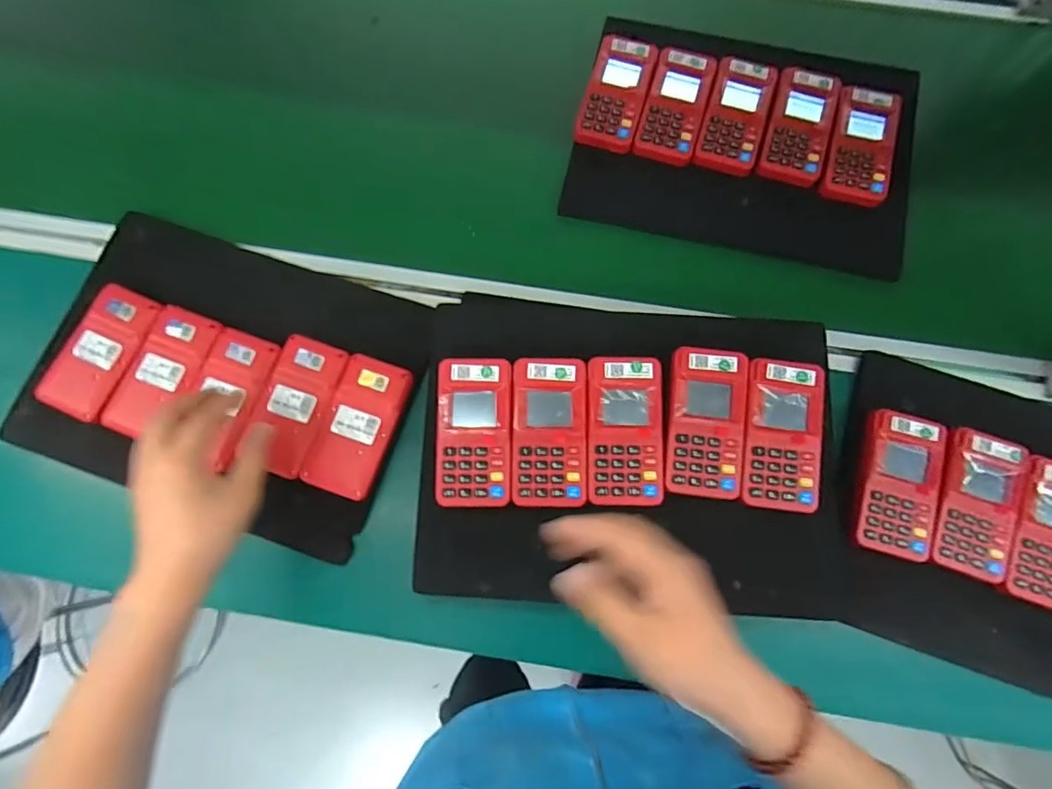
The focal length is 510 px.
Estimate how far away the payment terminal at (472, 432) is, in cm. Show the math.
Opposite edges: (476, 358), (473, 508)
Physical span ≈ 12.6 cm
Apparent span = √((476 - 473)² + (508 - 358)²) = 150 px
Distance from the camera = focal length · physical span / apparent span = 510 · 12.6 / 150 = 42.8 cm
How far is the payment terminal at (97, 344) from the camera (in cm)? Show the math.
Opposite edges: (132, 291), (60, 412)
Physical span ≈ 12.9 cm
Apparent span = √((132 - 60)² + (412 - 291)²) = 141 px
Distance from the camera = focal length · physical span / apparent span = 510 · 12.9 / 141 = 46.7 cm
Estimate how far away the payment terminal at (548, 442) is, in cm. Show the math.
Opposite edges: (548, 358), (548, 506)
Physical span ≈ 12.5 cm
Apparent span = 506 - 358 = 148 px
Distance from the camera = focal length · physical span / apparent span = 510 · 12.5 / 148 = 43.1 cm
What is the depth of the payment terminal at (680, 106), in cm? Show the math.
Opposite edges: (689, 51), (658, 161)
Physical span ≈ 11.9 cm
Apparent span = √((689 - 658)² + (161 - 51)²) = 114 px
Distance from the camera = focal length · physical span / apparent span = 510 · 11.9 / 114 = 53.2 cm
